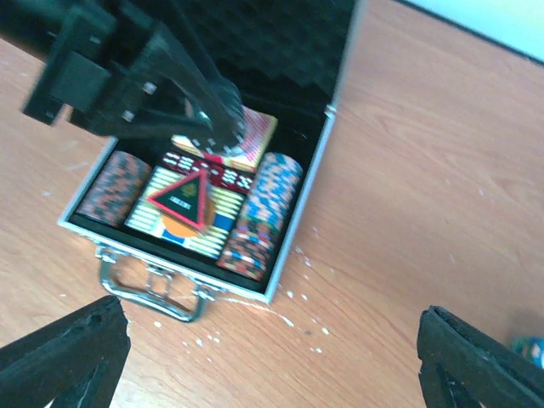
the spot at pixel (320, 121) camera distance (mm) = 347
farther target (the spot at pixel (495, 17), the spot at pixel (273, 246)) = spot at pixel (495, 17)
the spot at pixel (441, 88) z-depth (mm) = 410
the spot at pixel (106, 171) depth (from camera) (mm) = 312
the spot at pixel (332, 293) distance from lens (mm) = 312
